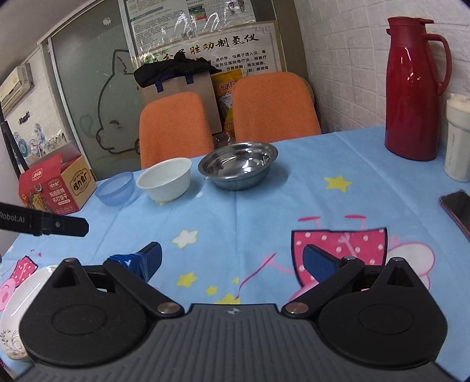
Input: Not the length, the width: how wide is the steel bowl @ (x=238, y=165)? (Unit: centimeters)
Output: 12.9 cm
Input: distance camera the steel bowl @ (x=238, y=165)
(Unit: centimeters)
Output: 42.8 cm
